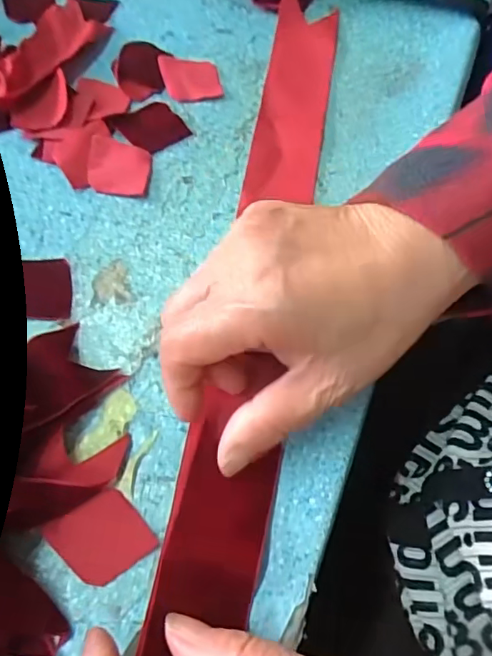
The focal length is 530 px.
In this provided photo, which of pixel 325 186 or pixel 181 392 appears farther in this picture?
pixel 325 186

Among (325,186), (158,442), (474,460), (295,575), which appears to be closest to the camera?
(295,575)

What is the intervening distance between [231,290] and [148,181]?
13.4 cm

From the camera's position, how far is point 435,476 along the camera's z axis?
10.90 inches

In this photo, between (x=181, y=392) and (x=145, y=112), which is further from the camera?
(x=145, y=112)

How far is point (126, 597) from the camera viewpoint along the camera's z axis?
21.5 cm

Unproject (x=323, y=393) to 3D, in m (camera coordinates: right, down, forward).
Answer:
(0.031, 0.026, 0.210)

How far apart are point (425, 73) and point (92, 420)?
0.292 meters

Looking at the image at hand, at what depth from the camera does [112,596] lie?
21.5 centimetres

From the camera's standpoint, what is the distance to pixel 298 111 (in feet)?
1.064

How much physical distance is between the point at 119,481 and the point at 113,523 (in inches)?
0.74

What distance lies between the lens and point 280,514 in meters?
0.230

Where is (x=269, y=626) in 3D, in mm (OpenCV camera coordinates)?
(9, 120, 210)

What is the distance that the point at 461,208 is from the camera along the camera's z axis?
21.0 cm

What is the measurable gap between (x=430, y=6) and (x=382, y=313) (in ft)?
0.906

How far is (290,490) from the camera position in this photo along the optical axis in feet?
0.768

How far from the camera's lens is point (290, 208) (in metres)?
0.227

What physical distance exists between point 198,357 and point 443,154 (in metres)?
0.130

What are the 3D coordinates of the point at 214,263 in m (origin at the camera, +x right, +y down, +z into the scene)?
(-0.013, -0.025, 0.215)

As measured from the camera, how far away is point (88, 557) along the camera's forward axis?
0.226 m

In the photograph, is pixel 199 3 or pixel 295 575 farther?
pixel 199 3

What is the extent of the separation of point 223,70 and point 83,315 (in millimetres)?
184

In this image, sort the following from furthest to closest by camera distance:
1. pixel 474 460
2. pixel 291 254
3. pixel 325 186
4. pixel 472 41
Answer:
pixel 472 41 > pixel 325 186 > pixel 474 460 > pixel 291 254
